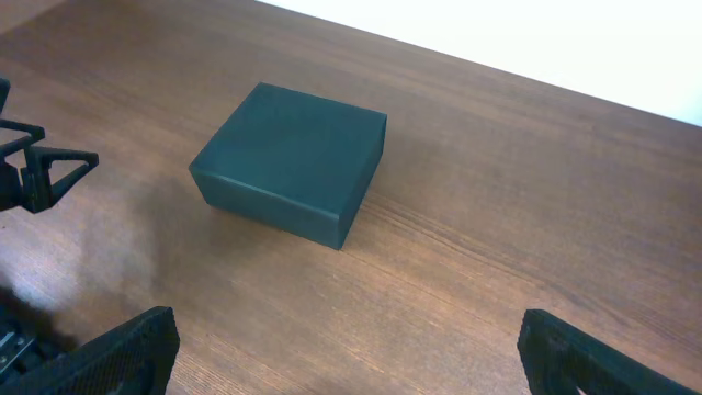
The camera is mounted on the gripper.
3D distance between pixel (317, 326) and pixel (138, 375) (m) ... 0.35
camera range to pixel (280, 233) (m) ... 0.48
pixel (601, 224)/pixel (268, 338) closer to camera ... pixel (268, 338)
dist pixel (280, 233) to pixel (159, 324) (m) ... 0.40
farther item, pixel (317, 326) vs pixel (138, 375) ... pixel (317, 326)
